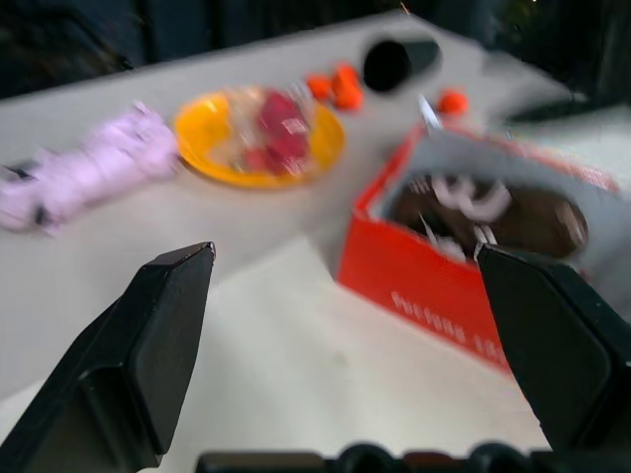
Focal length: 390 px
(1) Is the gap between the camera and the shoebox at 424,296 smaller than 0.5 m? Answer in JSON.
Solution: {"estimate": true}
(2) Can you tell me which is farther away, pixel 143,360 or pixel 363,332? Answer in JSON.
Solution: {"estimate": "pixel 363,332"}
(3) How far does pixel 167,302 lie from the point of view of this shot, in m? Answer in JSON.
Solution: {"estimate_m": 0.072}
(4) Would you say pixel 410,344 sits under 0.7 m away from the camera? Answer in JSON.
Solution: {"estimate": true}
(5) How much depth separates pixel 536,306 from pixel 362,247, in m? Answer in JSON.
Solution: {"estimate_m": 0.205}
(6) Looking at this photo, what's the depth of pixel 411,195, in m? Answer in JSON.
Solution: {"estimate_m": 0.348}
(7) Any idea how far the shoebox at 424,296 is from pixel 363,332, in m? Answer in JSON.
Solution: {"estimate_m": 0.055}
